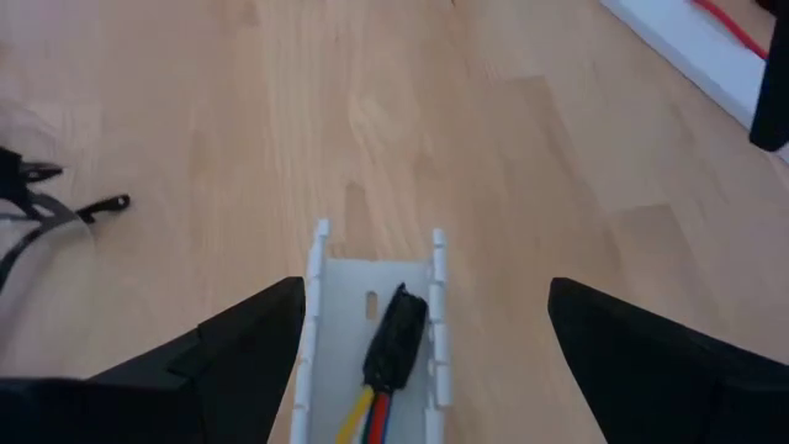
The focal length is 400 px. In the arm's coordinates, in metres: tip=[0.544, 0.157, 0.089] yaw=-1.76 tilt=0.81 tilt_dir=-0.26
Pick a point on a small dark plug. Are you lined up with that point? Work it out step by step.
Small dark plug: at (397, 333)
Going straight down, the gripper lands at: (412, 338)
Gap right in the picture: about -0.005 m
Gap up in the picture: about 0.002 m
Picture right, in the arm's axes = (cos(yaw), sin(yaw)) = (cos(-1.76), sin(-1.76)) = (-0.188, -0.982)
Picture up, in the arm's axes = (-sin(yaw), cos(yaw)) = (0.982, -0.188)
Move = gap right * picture right + gap up * picture up = -0.005 * (-0.188, -0.982) + 0.002 * (0.982, -0.188) = (0.003, 0.005) m
New position = tip + move = (0.544, 0.157) + (0.003, 0.005) = (0.547, 0.162) m
Distance to move = sqrt(0.003^2 + 0.005^2) = 0.006 m
Lined up (within 0.02 m)? 0.006 < 0.02, so yes
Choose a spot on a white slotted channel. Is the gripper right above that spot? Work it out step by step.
White slotted channel: at (374, 278)
Going straight down, the gripper lands at: (412, 338)
Gap right in the picture: about -0.016 m
Gap up in the picture: about 0.029 m
Picture right, in the arm's axes = (cos(yaw), sin(yaw)) = (cos(-1.76), sin(-1.76)) = (-0.188, -0.982)
Picture up, in the arm's axes = (-sin(yaw), cos(yaw)) = (0.982, -0.188)
Move = gap right * picture right + gap up * picture up = -0.016 * (-0.188, -0.982) + 0.029 * (0.982, -0.188) = (0.031, 0.010) m
New position = tip + move = (0.544, 0.157) + (0.031, 0.010) = (0.575, 0.167) m
Distance to move = sqrt(0.031^2 + 0.010^2) = 0.033 m
Lined up (within 0.02 m)? 0.033 >= 0.02, so no
